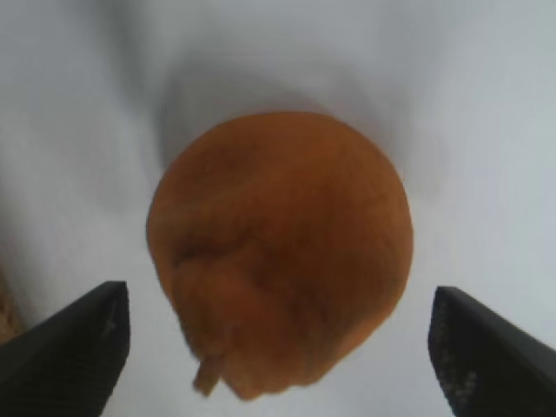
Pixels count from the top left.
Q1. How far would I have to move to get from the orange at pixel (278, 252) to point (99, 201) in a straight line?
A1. 0.097m or so.

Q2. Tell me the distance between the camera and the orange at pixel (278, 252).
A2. I'd say 0.119m.

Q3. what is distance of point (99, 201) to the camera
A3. Somewhere near 0.181m.

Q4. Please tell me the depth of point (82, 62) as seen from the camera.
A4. 0.164m, roughly.

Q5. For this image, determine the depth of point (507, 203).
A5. Somewhere near 0.156m.

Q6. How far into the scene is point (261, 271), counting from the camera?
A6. Maybe 0.115m.

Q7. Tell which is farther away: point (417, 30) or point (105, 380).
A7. That would be point (417, 30).

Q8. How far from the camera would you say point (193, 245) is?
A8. The depth is 0.125m.

